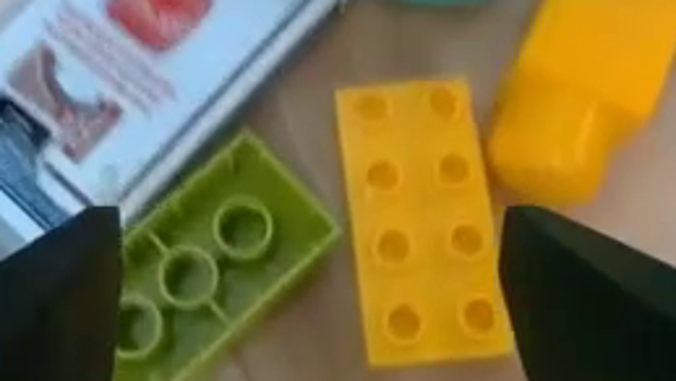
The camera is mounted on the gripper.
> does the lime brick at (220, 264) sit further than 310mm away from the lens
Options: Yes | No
No
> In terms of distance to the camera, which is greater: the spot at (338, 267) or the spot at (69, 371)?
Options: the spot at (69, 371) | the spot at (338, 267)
the spot at (338, 267)
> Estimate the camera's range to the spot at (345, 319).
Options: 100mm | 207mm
207mm
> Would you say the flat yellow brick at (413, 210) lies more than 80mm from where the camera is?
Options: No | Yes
Yes
